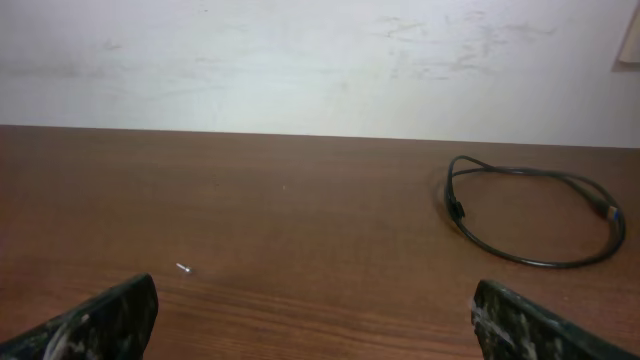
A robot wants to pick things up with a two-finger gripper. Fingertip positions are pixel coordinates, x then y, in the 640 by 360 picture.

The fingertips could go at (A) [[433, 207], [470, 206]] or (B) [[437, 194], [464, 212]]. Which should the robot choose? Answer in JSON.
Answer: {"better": "A", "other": "slips"}

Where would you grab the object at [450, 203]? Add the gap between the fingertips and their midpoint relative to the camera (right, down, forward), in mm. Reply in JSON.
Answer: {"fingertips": [[436, 193], [460, 194]], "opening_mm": 31, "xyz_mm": [176, 21, 437]}

